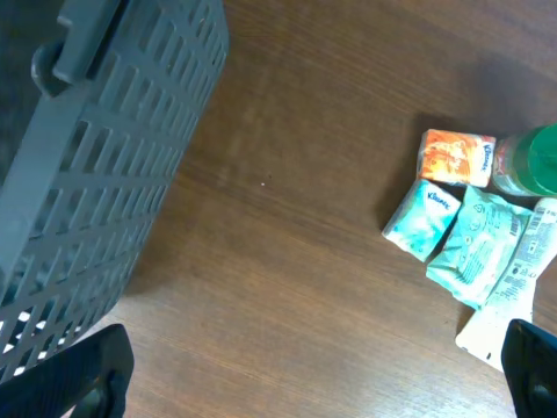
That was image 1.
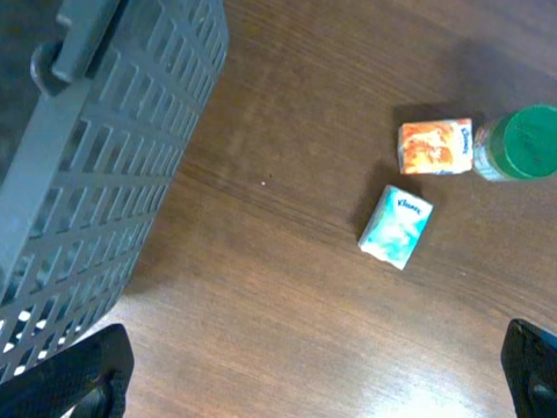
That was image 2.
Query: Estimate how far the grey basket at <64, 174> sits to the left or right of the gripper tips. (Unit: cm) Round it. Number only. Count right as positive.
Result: -13
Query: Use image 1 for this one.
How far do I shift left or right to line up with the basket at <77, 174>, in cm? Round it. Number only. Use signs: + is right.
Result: -13
